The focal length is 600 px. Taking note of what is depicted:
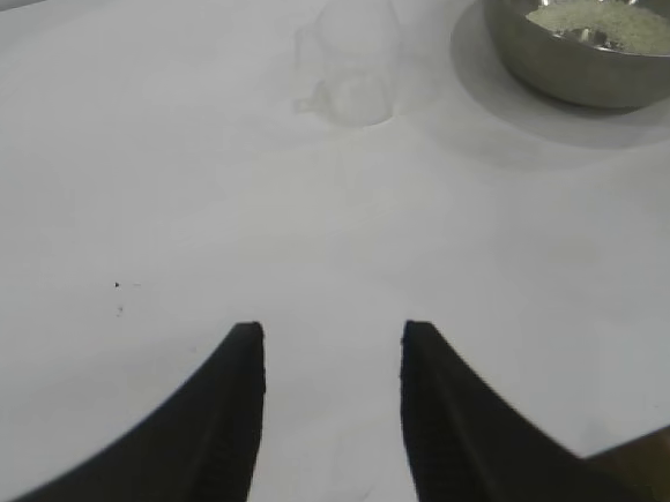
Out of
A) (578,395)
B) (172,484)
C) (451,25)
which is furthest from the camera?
(451,25)

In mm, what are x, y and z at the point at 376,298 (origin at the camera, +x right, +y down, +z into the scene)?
(26, 30, 378)

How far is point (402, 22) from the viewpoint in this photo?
52.7 centimetres

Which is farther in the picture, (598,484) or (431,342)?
(431,342)

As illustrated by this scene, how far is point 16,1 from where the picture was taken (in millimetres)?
600

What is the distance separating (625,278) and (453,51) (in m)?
0.241

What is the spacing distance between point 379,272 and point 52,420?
0.709 feet

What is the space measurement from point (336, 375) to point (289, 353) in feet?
0.106

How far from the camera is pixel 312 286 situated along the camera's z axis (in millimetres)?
387

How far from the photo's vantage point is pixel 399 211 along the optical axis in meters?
0.413

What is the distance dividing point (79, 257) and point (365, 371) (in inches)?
8.59

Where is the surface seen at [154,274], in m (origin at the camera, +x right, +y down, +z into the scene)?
(-0.123, 0.016, 0.406)

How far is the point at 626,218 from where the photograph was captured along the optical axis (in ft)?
1.290

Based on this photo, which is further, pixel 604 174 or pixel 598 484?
pixel 604 174

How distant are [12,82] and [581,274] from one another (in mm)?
492

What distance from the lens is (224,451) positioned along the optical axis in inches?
3.41

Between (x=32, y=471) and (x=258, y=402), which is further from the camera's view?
(x=32, y=471)

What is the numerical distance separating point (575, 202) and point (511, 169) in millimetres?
50

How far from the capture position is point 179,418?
8.4 cm

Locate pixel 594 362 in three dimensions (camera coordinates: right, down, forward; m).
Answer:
(0.146, 0.063, 0.342)

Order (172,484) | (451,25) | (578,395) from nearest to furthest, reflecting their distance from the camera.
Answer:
1. (172,484)
2. (578,395)
3. (451,25)

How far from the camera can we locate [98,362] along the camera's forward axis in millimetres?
376

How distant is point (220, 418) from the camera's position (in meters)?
0.085
